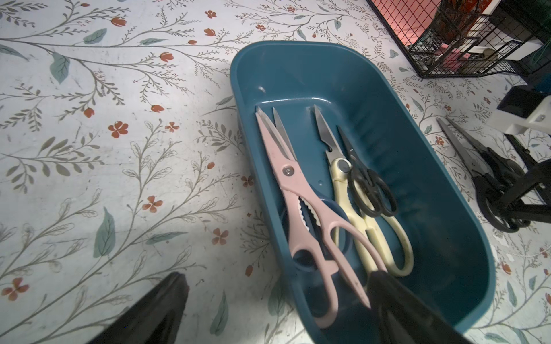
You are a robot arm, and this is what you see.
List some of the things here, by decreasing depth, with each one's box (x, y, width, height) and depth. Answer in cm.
1. black scissors: [338, 126, 60, 91], 20.0 cm
2. cream yellow scissors: [314, 105, 100, 172], 19.5 cm
3. pink scissors: [256, 107, 131, 221], 17.9 cm
4. blue plastic bin: [230, 42, 265, 301], 16.0 cm

